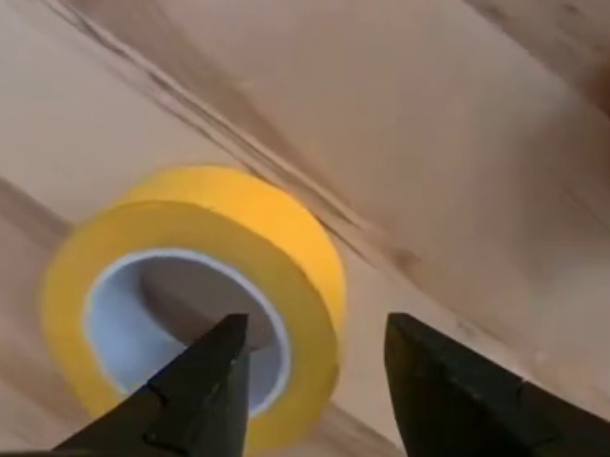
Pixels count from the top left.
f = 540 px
Seen from the camera, point (494, 12) lies at a depth of 103 mm.
Point (534, 312) has a depth from the camera of 128 mm.
By my estimate, point (96, 30) is 111 mm from the camera.
Point (473, 335) appears at a camera distance of 129 mm.
The z-distance from the camera to point (35, 17) is 111 mm.
Point (309, 416) sits 114 mm from the camera.
Looking through the camera, point (63, 229) is about 129 mm away.
